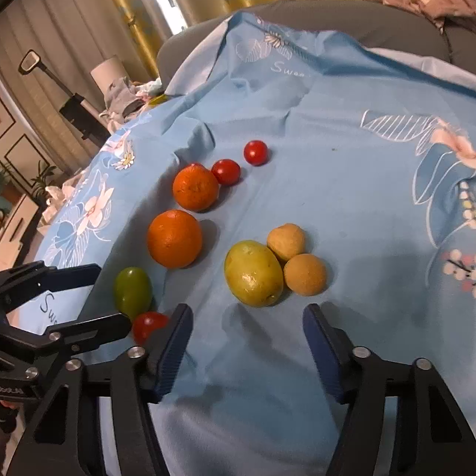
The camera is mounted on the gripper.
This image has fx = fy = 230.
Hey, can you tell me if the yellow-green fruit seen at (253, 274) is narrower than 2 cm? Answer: no
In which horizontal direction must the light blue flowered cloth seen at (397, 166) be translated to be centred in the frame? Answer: left
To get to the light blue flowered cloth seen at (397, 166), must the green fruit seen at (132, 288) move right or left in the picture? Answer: right
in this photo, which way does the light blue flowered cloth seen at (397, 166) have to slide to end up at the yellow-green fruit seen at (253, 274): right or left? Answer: left
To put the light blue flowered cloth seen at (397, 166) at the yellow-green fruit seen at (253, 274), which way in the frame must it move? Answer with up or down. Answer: down
